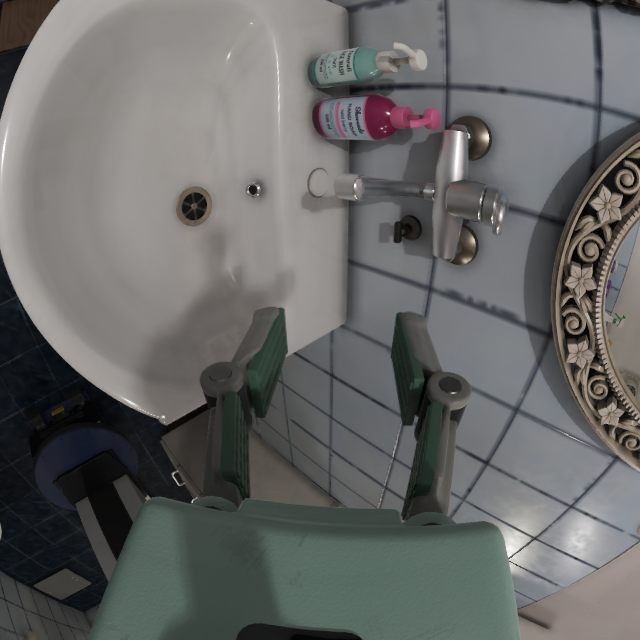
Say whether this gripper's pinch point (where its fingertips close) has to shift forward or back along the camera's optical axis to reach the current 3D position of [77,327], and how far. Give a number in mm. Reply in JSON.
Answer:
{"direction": "forward", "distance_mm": 148}

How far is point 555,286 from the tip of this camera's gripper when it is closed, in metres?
0.326

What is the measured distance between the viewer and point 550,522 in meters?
0.447

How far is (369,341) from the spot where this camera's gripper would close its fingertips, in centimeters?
50.3

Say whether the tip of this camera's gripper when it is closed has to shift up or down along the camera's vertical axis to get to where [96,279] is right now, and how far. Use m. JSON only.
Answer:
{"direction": "up", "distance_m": 0.062}

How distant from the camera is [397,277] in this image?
523mm

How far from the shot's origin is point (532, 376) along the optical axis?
410mm

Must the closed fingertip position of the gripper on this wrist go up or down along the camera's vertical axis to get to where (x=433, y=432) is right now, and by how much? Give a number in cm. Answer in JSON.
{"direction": "down", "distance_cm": 1.8}

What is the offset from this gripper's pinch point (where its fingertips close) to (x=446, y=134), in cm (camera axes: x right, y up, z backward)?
(13.5, 22.2, -17.3)

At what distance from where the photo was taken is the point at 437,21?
0.283 metres

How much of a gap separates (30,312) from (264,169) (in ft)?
1.121

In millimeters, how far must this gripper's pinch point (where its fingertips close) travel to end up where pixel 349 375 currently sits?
595

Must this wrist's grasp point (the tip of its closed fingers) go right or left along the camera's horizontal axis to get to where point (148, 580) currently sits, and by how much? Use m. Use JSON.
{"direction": "left", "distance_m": 0.036}

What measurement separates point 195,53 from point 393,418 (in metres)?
0.737

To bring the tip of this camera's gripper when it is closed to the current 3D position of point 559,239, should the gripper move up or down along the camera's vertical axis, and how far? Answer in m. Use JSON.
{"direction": "up", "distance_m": 0.111}

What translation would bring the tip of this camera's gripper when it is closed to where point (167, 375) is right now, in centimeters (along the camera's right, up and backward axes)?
(-21.3, -6.2, -26.6)

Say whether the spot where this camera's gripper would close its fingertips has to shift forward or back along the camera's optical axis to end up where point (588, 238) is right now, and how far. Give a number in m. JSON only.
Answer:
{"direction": "forward", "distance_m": 0.128}

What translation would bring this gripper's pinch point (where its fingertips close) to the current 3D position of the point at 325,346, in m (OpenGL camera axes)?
(0.005, -0.048, -0.601)

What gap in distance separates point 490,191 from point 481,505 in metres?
0.632

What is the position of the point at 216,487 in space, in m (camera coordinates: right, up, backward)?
(-0.027, -0.044, -0.075)
